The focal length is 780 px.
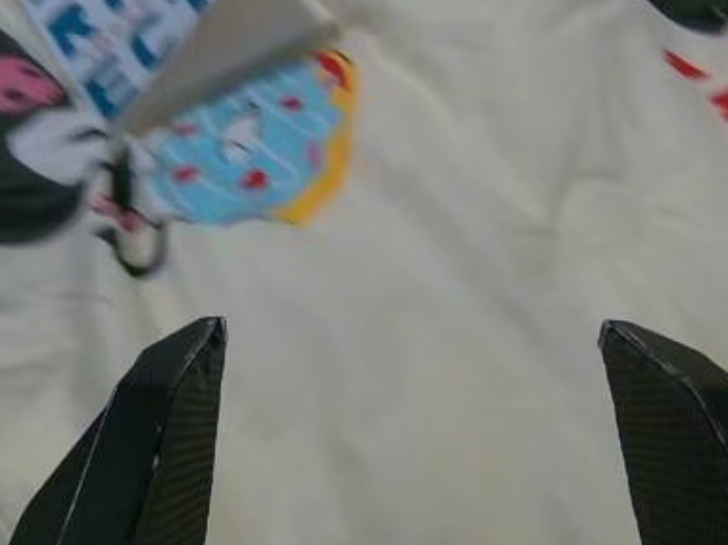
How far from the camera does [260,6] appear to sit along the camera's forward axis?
0.389 meters

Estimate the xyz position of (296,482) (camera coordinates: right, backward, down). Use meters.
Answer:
(-0.021, -0.244, 0.065)

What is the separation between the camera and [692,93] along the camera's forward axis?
0.347 meters

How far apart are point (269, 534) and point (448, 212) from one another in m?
0.144

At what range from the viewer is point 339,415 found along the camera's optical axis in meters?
0.255

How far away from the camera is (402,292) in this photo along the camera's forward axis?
0.946 ft

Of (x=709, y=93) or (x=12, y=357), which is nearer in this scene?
(x=12, y=357)

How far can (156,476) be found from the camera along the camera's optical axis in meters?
0.078

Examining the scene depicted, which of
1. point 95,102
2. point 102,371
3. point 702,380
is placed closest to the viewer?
point 702,380

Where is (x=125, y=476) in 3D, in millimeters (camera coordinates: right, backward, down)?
(-23, -76, 20)

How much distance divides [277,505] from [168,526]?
0.547 feet

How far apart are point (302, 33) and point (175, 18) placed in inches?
2.55

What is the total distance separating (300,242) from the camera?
311 millimetres

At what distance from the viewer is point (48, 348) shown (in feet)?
0.947

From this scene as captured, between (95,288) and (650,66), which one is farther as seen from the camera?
(650,66)

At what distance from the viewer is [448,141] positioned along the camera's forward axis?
0.343m

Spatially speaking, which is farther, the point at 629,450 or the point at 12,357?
the point at 12,357

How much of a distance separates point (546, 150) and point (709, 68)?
94 millimetres

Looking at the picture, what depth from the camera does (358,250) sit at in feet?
1.003

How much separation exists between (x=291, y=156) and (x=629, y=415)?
0.853ft

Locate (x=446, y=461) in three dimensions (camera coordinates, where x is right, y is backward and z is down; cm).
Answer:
(2.5, -23.9, 5.7)

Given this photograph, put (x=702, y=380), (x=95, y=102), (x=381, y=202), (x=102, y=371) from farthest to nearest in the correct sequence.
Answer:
(x=95, y=102) > (x=381, y=202) > (x=102, y=371) > (x=702, y=380)

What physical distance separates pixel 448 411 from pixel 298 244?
97 mm
